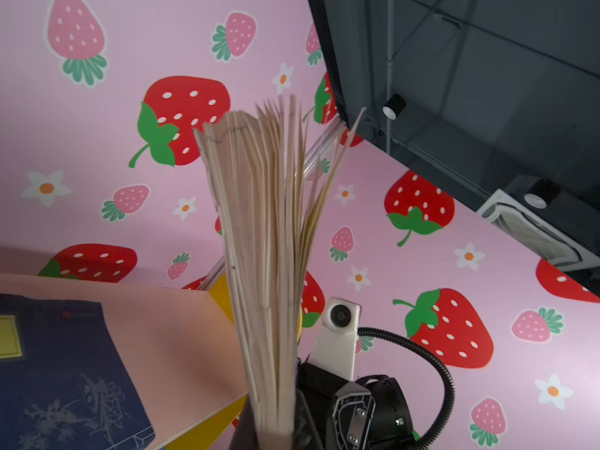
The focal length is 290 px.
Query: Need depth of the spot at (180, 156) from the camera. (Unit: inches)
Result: About 22.4 inches from the camera.
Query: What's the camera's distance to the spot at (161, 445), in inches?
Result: The camera is 9.6 inches from the spot at (161, 445).
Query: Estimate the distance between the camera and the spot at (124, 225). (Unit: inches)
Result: Approximately 22.1 inches.
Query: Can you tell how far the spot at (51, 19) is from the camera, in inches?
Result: It's 12.8 inches away.
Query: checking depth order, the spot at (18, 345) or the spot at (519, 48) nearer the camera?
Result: The spot at (18, 345) is closer.
